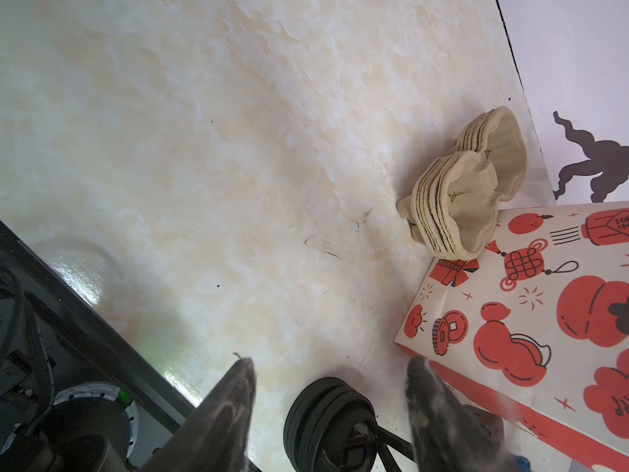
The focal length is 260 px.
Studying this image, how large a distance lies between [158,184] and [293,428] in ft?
0.81

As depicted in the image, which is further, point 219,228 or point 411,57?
point 411,57

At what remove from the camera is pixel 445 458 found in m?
0.07

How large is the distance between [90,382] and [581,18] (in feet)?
2.60

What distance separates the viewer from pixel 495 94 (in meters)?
0.45

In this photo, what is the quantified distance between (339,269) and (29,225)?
10.11 inches

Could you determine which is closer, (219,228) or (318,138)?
(219,228)

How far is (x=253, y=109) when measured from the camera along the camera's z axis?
0.26 metres

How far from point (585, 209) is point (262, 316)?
13.53 inches

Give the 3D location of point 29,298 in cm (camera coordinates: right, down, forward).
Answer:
(-19.5, 4.0, 19.3)

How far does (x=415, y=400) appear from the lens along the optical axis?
0.09 m

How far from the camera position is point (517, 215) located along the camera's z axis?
31.1 centimetres

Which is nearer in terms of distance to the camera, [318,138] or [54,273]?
[54,273]

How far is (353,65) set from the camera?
30.6cm

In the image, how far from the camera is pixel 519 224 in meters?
0.30

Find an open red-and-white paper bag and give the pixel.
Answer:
(579, 327)

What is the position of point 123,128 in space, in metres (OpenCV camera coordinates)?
(-0.149, -0.079, 0.211)

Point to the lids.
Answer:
(327, 424)

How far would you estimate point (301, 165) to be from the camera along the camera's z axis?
28.0cm
